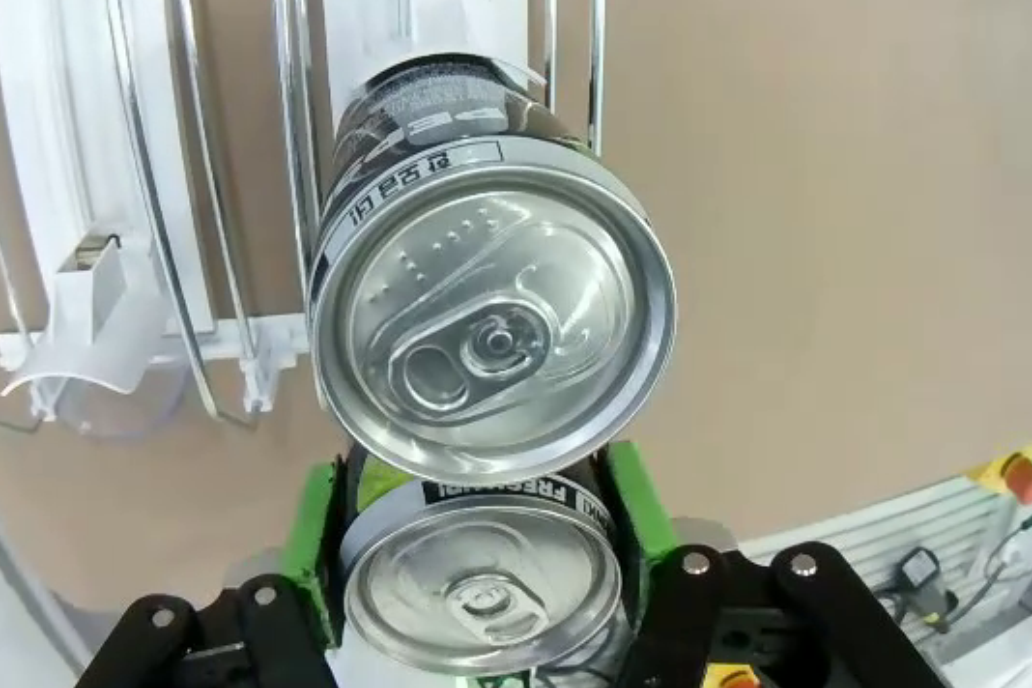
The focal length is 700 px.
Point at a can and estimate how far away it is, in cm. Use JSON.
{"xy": [493, 300], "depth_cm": 9.9}
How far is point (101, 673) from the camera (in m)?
0.082
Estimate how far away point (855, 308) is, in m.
0.291
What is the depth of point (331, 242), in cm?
9.9
